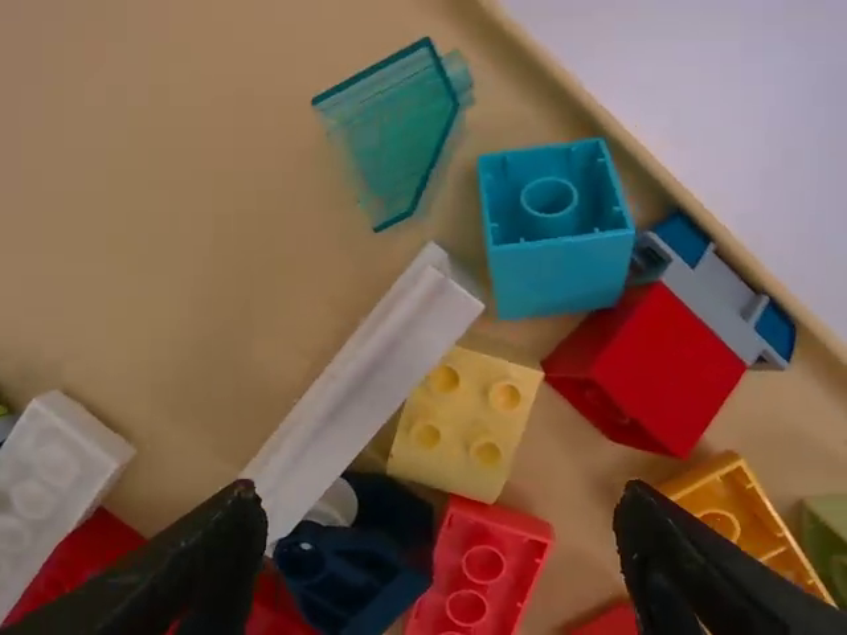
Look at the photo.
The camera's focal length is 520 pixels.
Q1. Scanning the photo bottom row first and moving up, which gets encountered earlier, the pale yellow brick @ (465, 422) or the turquoise brick @ (553, 225)?
A1. the pale yellow brick

Q2. Which way should the camera turn, left or right, for the turquoise brick @ (553, 225) to leave the frame before whatever is at the centre of the current view does?
A2. left

